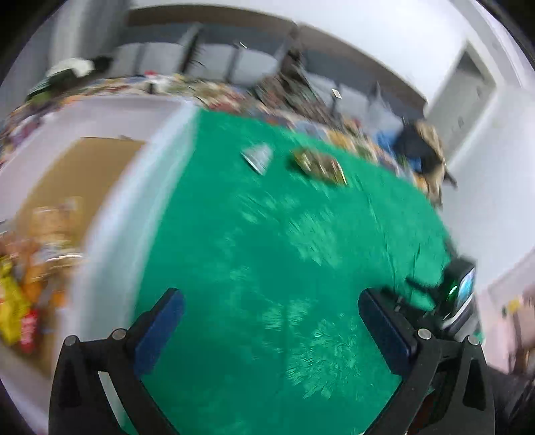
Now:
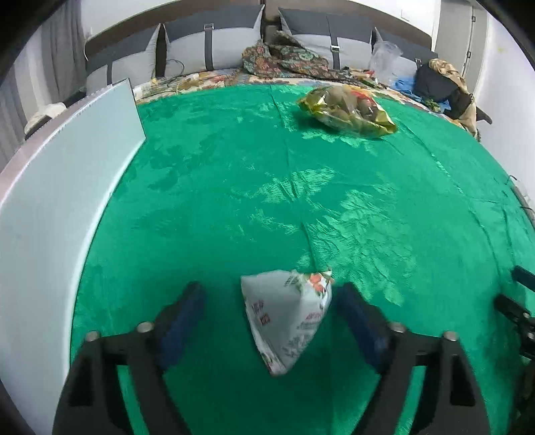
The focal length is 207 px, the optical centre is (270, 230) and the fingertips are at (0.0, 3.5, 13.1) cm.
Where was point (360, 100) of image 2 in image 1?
[328, 161]
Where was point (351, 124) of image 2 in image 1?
[319, 176]
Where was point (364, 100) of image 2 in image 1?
[331, 162]
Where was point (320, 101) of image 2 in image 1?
[303, 156]
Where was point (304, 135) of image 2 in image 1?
[290, 175]
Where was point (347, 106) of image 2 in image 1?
[319, 163]
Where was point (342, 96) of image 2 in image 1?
[317, 156]
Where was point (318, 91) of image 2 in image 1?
[306, 151]
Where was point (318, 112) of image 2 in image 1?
[301, 163]
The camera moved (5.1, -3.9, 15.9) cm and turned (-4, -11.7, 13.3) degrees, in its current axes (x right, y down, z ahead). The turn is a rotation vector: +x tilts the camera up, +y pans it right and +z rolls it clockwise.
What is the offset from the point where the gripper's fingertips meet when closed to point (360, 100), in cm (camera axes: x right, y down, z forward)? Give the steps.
Same point in image 1: (328, 161)
Lens distortion: too large to triangulate
Depth ~ 20.2 cm
Right of the camera ~ 11.3 cm
Down from the camera ~ -16.3 cm
Offset = (right, down, depth) - fingertips = (11.3, -16.3, 20.2) - (0.0, 3.5, 13.1) = (11.3, -19.8, 7.1) cm
Is that point where the fingertips would close? no
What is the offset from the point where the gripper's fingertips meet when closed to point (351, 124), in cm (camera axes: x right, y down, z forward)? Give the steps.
Same point in image 1: (319, 176)
Lens distortion: too large to triangulate
Depth ~ 21.0 cm
Right of the camera ~ 9.8 cm
Down from the camera ~ -12.7 cm
Offset = (right, down, depth) - fingertips = (9.8, -12.7, 21.0) - (0.0, 3.5, 13.1) = (9.8, -16.2, 7.9) cm
Is that point where the fingertips would close? no
